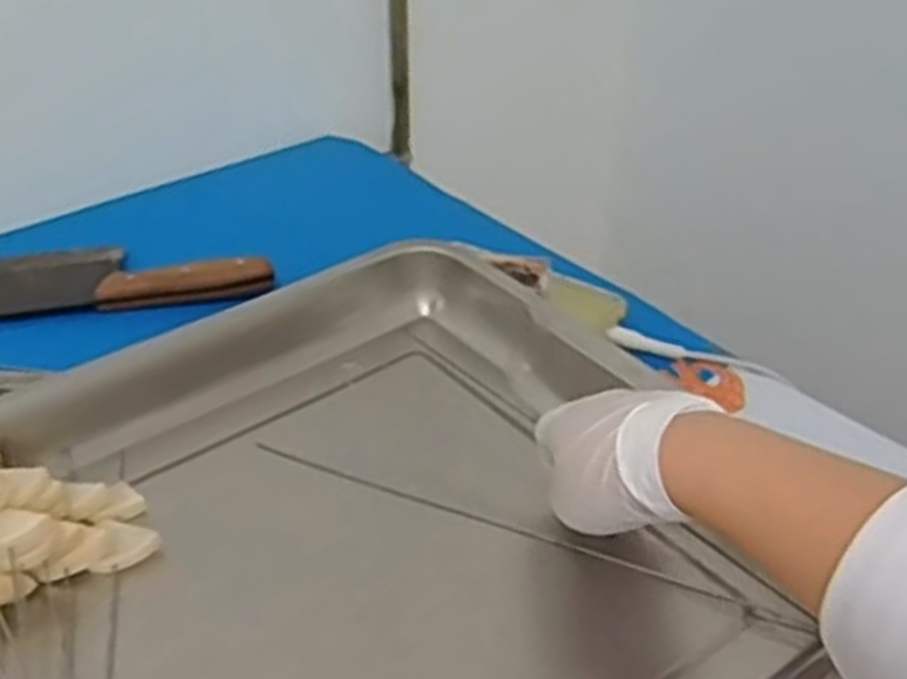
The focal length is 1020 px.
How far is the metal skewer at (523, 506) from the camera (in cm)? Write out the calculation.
Edge pixels: (264, 441), (808, 621)
Actual size ~ 31.1 cm
Size in pixels = sqrt((808 - 264)**2 + (621 - 441)**2) = 573 px
Depth = focal length * actual size / size in pixels = 1020 * 31.1 / 573 = 55.4 cm
